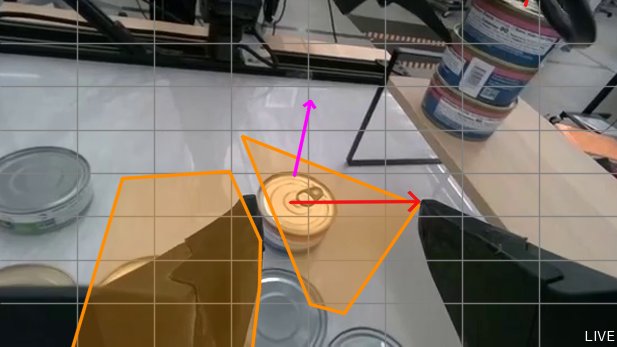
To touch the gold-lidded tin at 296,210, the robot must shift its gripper 1.2 inches to the left, 5.3 inches down and 9.1 inches forward.
